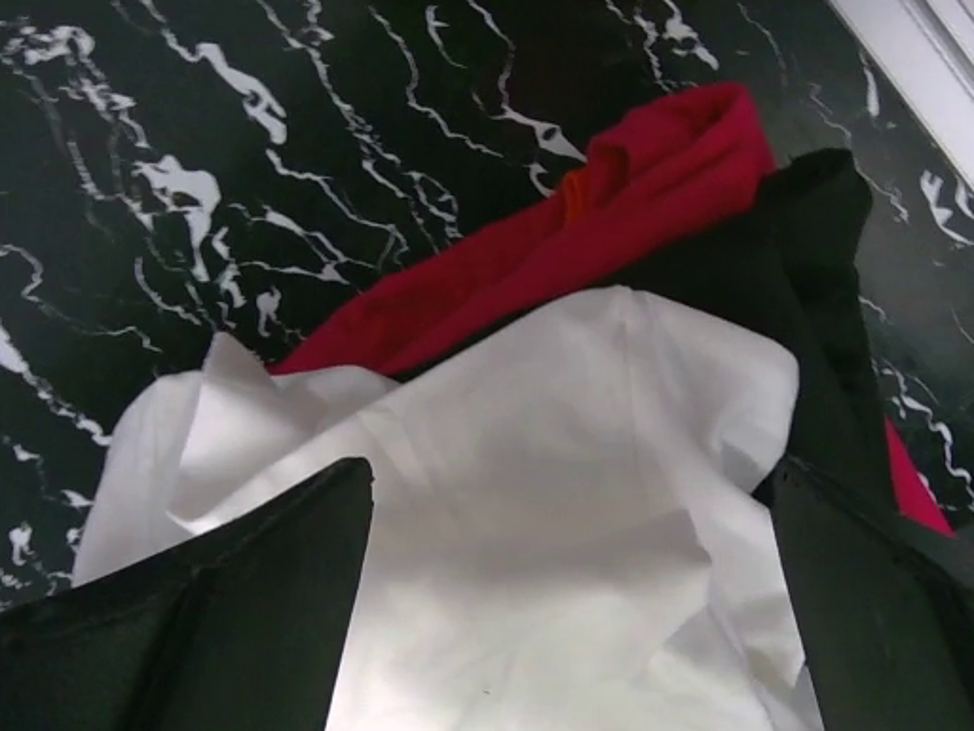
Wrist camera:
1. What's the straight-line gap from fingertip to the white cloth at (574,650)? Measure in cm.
5.2 cm
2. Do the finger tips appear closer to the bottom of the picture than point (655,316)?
yes
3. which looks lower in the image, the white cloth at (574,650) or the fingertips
the white cloth at (574,650)
